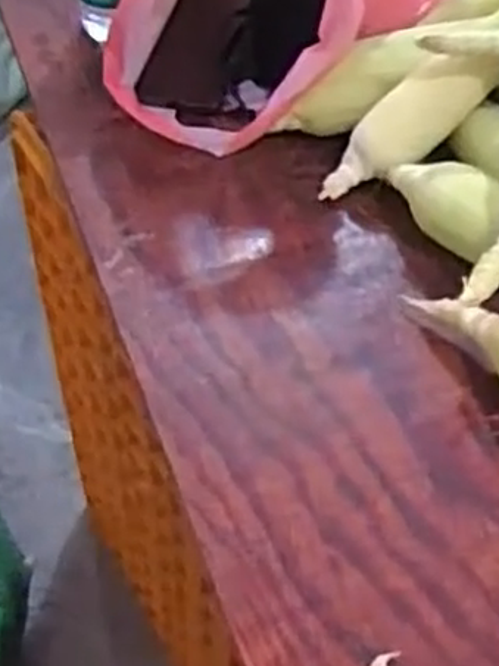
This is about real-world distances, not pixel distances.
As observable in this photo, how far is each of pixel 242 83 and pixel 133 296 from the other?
0.241m

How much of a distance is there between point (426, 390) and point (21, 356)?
1075mm

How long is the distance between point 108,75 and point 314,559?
45.0cm

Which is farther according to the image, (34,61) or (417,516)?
(34,61)

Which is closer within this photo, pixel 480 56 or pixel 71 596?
pixel 480 56

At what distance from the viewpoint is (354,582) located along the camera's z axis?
0.521m

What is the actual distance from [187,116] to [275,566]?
410mm

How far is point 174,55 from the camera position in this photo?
2.643ft

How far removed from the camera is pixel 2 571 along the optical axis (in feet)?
3.691

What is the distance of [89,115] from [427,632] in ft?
1.676

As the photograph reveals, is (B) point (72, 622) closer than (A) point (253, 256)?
No

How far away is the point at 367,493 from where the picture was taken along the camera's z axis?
1.820ft

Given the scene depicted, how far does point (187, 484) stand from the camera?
0.552m

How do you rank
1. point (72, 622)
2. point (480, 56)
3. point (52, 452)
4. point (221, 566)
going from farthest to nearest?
point (52, 452) > point (72, 622) > point (480, 56) > point (221, 566)

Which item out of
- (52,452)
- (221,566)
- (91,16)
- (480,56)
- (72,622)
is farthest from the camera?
(52,452)

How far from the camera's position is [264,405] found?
1.948 feet

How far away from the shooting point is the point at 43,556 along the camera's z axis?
128.4 centimetres

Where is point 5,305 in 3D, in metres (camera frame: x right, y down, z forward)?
(-0.421, -0.048, 1.665)

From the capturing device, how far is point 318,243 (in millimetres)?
695

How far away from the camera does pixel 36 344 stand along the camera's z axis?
5.289 feet

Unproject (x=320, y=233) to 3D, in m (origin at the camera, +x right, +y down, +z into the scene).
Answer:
(0.051, -0.073, 0.703)

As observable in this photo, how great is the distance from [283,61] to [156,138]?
12.2cm

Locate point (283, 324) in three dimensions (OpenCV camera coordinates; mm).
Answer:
(22, -6, 638)
